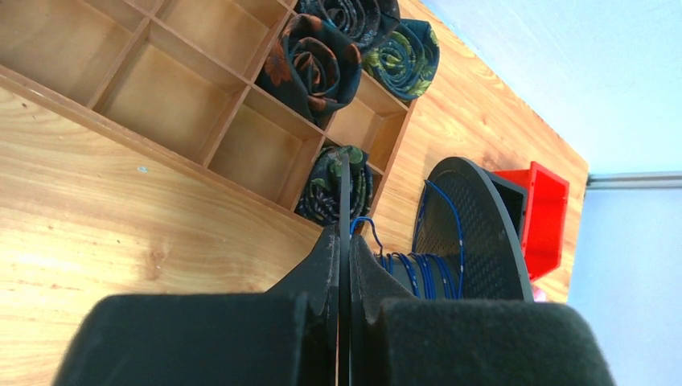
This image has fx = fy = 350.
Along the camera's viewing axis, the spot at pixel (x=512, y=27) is 48.2 cm out.
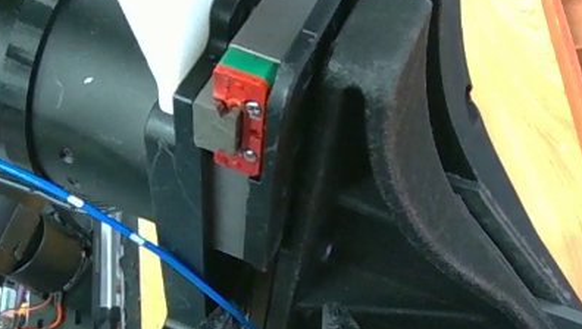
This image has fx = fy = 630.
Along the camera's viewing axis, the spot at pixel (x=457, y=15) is 12.3 cm out.
